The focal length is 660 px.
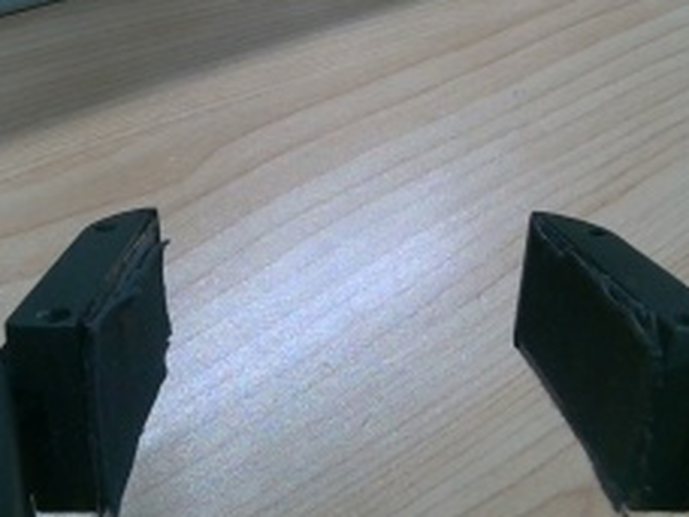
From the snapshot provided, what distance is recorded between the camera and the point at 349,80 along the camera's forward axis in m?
0.212

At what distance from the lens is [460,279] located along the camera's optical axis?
0.183 m

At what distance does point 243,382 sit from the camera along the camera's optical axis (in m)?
0.152

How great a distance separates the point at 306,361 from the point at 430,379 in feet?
0.104

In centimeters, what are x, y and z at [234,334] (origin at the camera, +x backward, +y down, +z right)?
(-15.8, 1.8, -2.7)

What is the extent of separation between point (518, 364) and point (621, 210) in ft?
0.234

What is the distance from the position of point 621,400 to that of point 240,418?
0.088m

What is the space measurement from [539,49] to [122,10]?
5.76 inches

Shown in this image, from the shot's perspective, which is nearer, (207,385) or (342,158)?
(207,385)

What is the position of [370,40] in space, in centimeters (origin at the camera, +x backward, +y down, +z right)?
(-22.4, -7.4, 0.8)

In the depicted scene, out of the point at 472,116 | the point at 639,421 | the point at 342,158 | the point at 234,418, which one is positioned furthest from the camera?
the point at 472,116

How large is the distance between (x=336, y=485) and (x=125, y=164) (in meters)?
0.099

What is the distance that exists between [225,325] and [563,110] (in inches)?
5.63

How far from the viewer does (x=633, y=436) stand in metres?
0.083

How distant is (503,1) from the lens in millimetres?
254

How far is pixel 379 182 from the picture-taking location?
7.62 inches

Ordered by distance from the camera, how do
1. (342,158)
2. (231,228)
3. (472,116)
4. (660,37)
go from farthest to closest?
(660,37) > (472,116) > (342,158) > (231,228)

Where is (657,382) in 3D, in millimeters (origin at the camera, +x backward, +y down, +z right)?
(-79, 15, 36)

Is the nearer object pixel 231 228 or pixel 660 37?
pixel 231 228

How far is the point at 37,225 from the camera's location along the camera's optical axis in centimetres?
15.9

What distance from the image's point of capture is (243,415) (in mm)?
148

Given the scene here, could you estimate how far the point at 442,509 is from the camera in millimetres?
149
